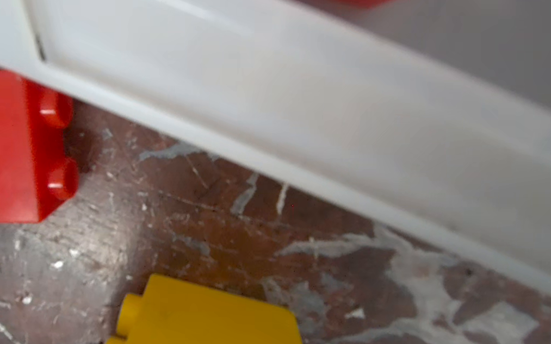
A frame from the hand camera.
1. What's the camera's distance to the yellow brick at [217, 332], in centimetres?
8.5
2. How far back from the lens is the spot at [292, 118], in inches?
2.0
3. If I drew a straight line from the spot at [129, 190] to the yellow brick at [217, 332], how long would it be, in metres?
0.038
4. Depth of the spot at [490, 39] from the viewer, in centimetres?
8.9
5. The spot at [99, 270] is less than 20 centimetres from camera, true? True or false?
True
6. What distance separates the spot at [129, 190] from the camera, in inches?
3.5
